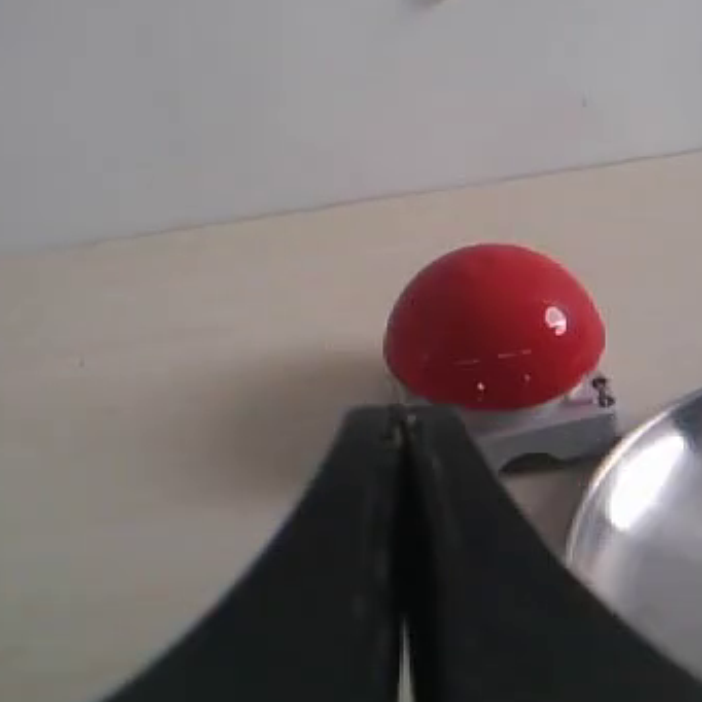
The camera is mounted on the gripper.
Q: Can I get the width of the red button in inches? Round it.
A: 4 inches.
